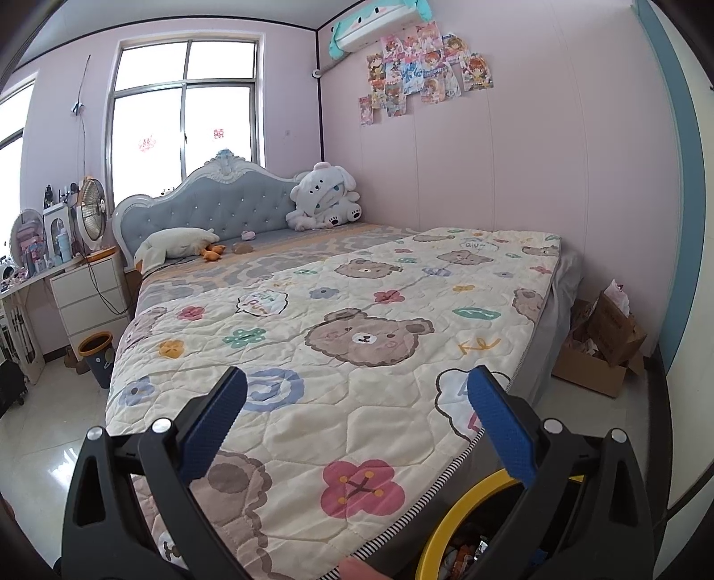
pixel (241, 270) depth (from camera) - 1143 millimeters
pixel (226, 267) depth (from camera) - 1238 millimeters
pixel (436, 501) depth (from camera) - 216 millimeters
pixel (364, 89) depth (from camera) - 1931 millimeters
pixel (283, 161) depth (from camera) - 2373 millimeters
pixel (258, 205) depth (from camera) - 2176 millimeters
